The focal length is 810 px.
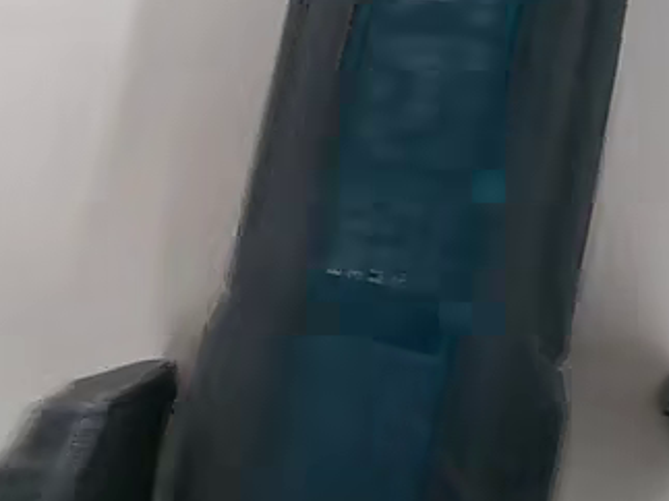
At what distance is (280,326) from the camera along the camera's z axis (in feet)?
0.24

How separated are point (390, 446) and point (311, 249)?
1.9cm

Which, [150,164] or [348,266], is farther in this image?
[150,164]

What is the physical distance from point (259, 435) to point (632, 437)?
0.148 feet

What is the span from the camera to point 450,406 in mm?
70

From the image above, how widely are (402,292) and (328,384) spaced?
0.41 inches

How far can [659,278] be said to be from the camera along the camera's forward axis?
9.4 centimetres

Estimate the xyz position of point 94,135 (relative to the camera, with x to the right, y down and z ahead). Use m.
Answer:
(-0.030, -0.014, 0.107)

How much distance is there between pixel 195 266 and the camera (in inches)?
4.09

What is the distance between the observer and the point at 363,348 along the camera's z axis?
2.80 inches

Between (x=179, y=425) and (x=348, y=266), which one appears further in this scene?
(x=179, y=425)

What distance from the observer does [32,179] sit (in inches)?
4.21

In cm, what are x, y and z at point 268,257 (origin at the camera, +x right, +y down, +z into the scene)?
(-0.6, 0.1, 7.7)

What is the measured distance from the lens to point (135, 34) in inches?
4.30

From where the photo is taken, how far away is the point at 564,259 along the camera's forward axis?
79 mm

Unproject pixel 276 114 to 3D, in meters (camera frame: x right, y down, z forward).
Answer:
(-0.005, -0.013, 0.082)

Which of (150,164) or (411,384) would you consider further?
(150,164)

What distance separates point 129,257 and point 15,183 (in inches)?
0.71

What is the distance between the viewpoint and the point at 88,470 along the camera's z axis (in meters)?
0.07

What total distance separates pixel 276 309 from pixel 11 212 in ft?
0.16

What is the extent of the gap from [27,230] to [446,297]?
0.197 ft
